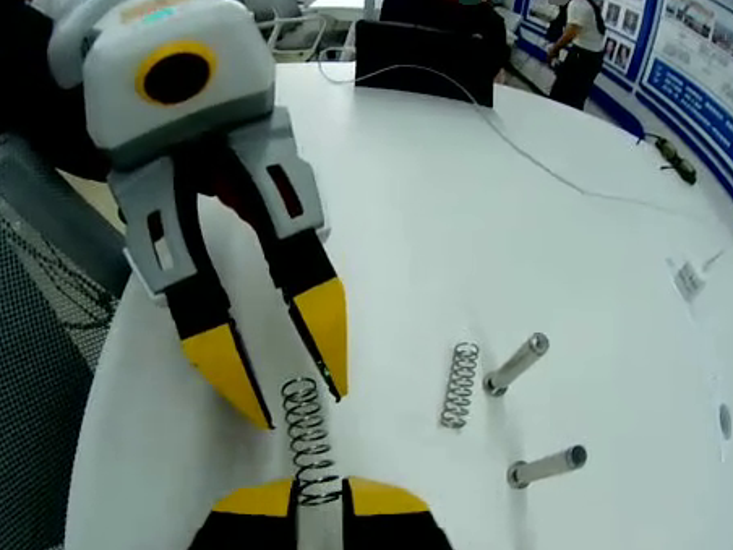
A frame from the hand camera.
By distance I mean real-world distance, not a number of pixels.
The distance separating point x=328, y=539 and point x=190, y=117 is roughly 20.3cm.
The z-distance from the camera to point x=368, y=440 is 17.1cm.
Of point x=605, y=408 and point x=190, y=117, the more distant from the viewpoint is point x=605, y=408.
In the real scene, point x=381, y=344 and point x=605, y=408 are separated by 17.8cm, point to point.
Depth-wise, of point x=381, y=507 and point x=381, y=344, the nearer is point x=381, y=507.
